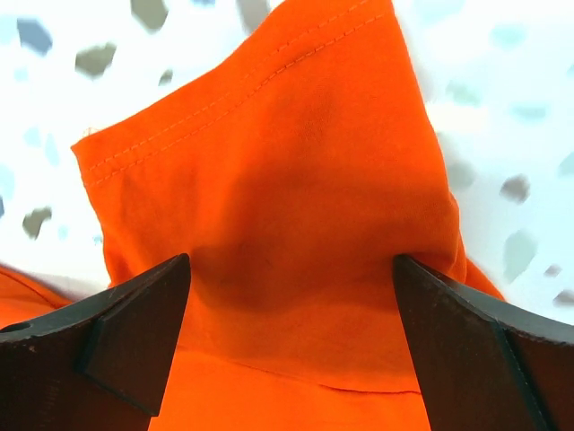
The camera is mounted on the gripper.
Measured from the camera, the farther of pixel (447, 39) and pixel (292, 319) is pixel (292, 319).
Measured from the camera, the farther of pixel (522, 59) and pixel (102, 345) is pixel (522, 59).
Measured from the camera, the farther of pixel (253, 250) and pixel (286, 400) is pixel (286, 400).
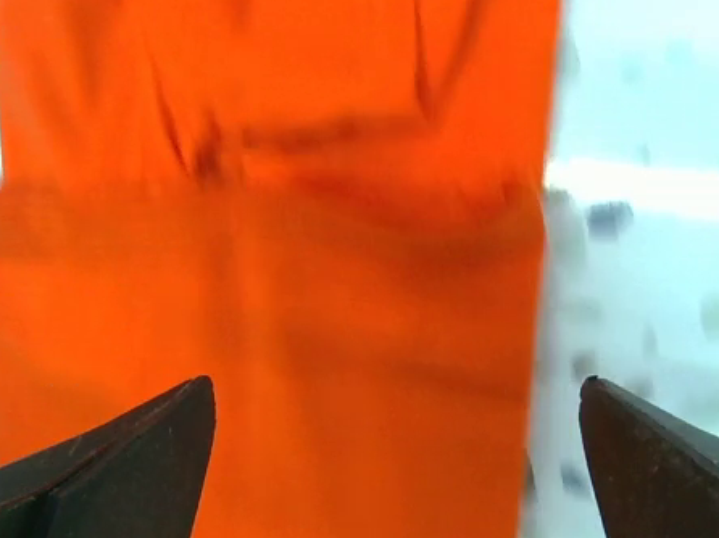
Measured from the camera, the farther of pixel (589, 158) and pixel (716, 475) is pixel (589, 158).
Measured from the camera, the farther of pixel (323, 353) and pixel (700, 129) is pixel (323, 353).
